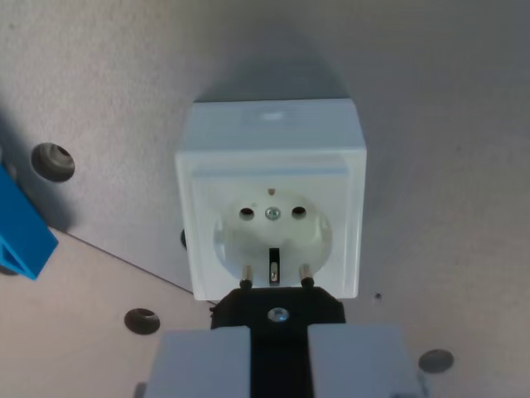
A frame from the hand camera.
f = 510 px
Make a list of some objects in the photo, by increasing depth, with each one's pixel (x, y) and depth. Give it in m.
white power socket: [256, 177], 0.160 m
blue plastic part: [26, 243], 0.205 m

